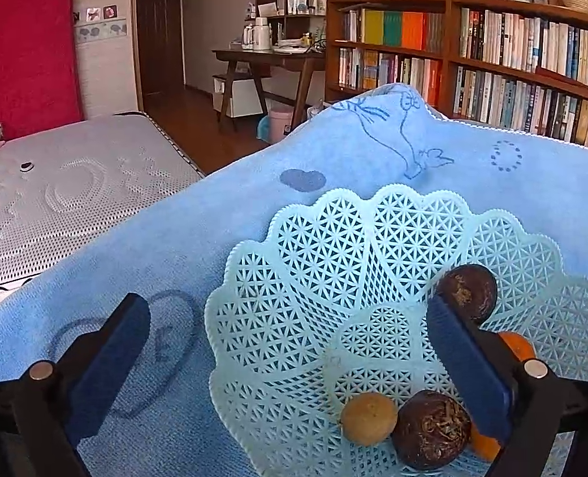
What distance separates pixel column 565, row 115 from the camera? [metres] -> 0.905 m
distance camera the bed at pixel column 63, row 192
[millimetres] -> 1084 mm
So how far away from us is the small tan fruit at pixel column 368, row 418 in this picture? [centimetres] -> 13.3 cm
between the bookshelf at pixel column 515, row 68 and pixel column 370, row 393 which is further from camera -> the bookshelf at pixel column 515, row 68
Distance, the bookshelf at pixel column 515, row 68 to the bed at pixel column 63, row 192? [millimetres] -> 1774 mm
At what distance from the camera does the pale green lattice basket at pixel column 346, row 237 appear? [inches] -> 8.9 in
